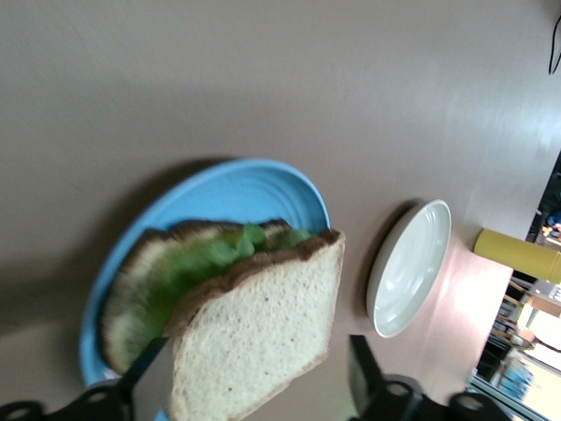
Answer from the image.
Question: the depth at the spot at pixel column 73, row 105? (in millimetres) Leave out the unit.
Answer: 171

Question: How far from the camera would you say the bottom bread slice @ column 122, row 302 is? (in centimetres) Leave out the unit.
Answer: 19.2

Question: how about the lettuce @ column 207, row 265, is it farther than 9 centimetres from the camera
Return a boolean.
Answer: true

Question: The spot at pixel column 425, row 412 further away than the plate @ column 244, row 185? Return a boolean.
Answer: false

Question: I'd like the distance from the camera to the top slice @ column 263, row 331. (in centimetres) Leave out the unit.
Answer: 22.0

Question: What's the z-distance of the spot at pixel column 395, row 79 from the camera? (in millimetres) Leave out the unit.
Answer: 356

